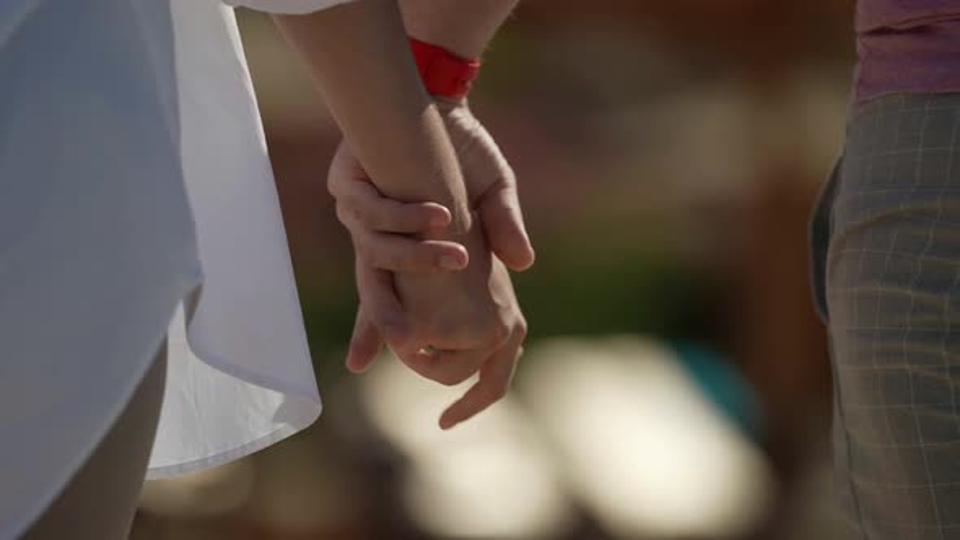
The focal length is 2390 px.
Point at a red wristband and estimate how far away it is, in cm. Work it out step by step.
Position in the image: (443, 70)
Endpoints: (410, 47), (469, 87)
Size in the image = √((469 - 410)² + (87 - 47)²) = 71 px
True size ≈ 4.2 cm
Distance = focal length · true size / size in the image = 2390 · 4.2 / 71 = 141.4 cm
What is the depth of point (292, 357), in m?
1.16
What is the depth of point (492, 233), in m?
1.39
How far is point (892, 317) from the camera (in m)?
1.25
